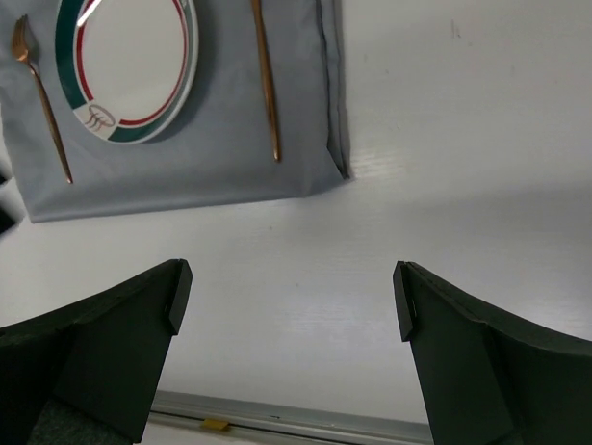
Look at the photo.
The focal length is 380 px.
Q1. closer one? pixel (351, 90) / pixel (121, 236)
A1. pixel (351, 90)

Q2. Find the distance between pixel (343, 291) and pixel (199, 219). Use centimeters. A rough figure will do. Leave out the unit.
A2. 17

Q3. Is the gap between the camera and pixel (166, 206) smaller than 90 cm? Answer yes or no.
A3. Yes

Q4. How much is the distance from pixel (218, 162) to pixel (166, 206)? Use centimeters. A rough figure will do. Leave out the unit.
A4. 9

